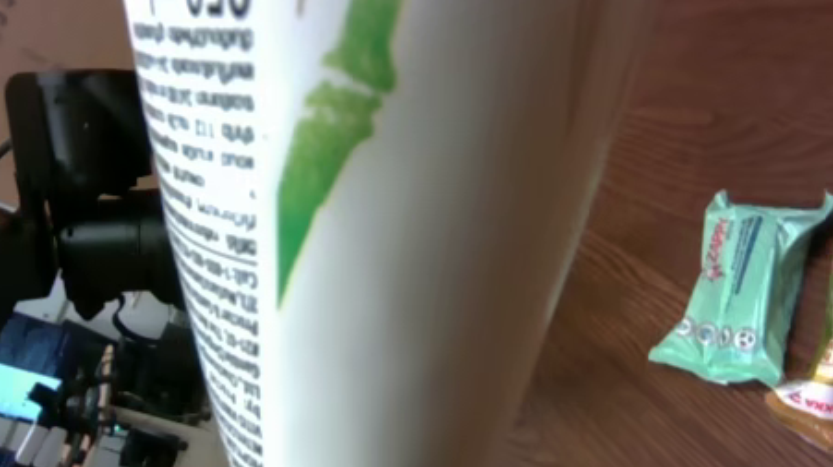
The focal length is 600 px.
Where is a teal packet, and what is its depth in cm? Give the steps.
Position in the image: (728, 340)
Edge pixels: (711, 381), (764, 208)
Size in the image = √((764 - 711)² + (381 - 208)²) = 181 px
Physical size ≈ 11.3 cm
Distance from the camera = focal length × physical size / size in the image = 600 × 11.3 / 181 = 37.5 cm
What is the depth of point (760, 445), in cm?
35.2
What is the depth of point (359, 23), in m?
0.050
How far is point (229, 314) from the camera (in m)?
0.065
